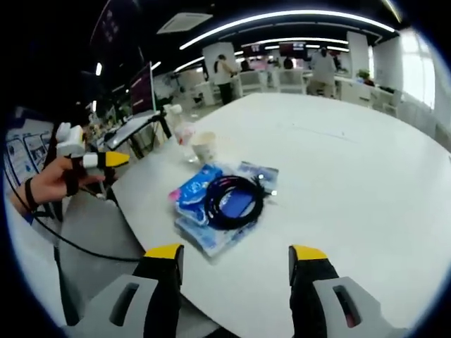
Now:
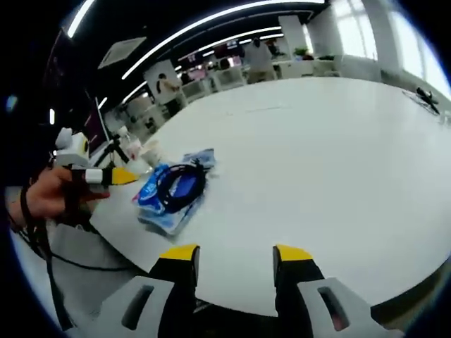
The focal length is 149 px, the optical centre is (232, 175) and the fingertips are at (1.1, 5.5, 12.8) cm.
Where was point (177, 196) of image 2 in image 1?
[228, 213]
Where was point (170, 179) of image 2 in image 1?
[222, 188]
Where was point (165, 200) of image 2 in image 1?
[211, 212]
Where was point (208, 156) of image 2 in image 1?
[270, 177]
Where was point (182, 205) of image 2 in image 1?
[231, 226]
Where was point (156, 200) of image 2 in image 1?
[199, 206]
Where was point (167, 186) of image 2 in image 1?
[217, 195]
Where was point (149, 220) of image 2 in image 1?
[186, 227]
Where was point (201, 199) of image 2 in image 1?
[254, 226]
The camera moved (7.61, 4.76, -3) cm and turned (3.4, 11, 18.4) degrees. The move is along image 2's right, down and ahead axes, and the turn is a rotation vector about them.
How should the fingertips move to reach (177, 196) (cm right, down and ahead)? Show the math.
In image 1: (228, 213)
Lens distortion: small
Without the rotation = (228, 213) rotated by (-3.4, -11, -18.4) degrees = (213, 227)
Disparity in x = 213 − 177 = 36 px
Pixels from centre = 213 − 232 = -19 px
Depth = (focal length × move right − pixels from centre × move ahead) ÷ disparity = (149 × 7.61 − (-19) × (-3)) ÷ 36 = (1133.89 − 57) ÷ 36 = 1076.89 ÷ 36 = 29.9 cm
Right of the camera ≈ -11.6 cm
Down from the camera ≈ 4.3 cm
Offset = (right, down, depth) − fingertips = (-11.6, 4.3, 29.9) − (1.1, 5.5, 12.8) = (-12.7, -1.2, 17.1) cm
Would the fingertips close on that exact spot? no
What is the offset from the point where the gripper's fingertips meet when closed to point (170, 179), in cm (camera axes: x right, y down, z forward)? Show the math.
In image 1: (222, 188)
Lens distortion: too large to triangulate
Depth by eye ≈ 31.7 cm
Right of the camera ≈ -13.9 cm
Down from the camera ≈ 0.8 cm
Offset = (right, down, depth) − fingertips = (-13.9, 0.8, 31.7) − (1.1, 5.5, 12.8) = (-15.0, -4.7, 18.9) cm
Would the fingertips close on that exact spot? no
